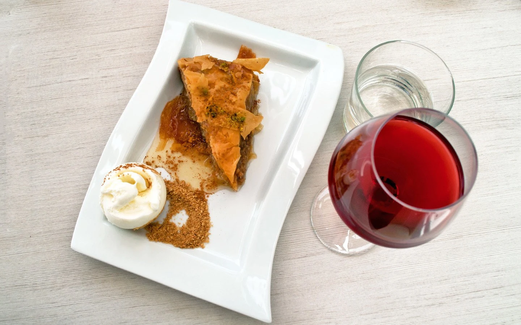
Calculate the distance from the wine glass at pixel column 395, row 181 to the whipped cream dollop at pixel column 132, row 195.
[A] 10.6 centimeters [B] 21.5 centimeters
[B]
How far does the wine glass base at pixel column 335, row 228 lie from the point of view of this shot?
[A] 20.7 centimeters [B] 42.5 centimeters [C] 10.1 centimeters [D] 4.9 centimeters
[B]
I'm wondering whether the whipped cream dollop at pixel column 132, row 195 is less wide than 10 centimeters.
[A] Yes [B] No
[A]
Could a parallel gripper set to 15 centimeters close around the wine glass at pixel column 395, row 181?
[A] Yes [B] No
[A]
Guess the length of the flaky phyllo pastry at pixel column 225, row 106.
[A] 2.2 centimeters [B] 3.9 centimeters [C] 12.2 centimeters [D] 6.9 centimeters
[C]
